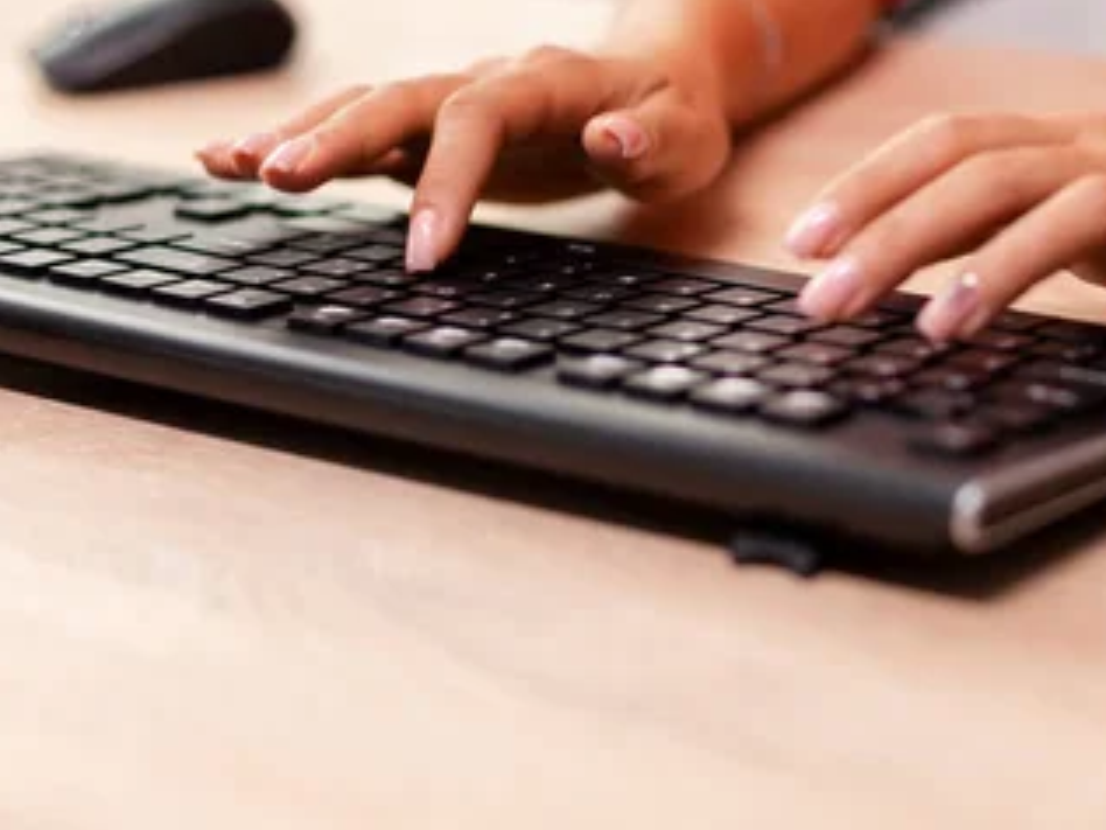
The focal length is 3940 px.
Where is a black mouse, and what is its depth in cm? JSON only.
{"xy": [169, 40], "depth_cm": 123.1}
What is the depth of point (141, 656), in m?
0.77
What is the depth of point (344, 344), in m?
0.87
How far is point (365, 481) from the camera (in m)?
0.85
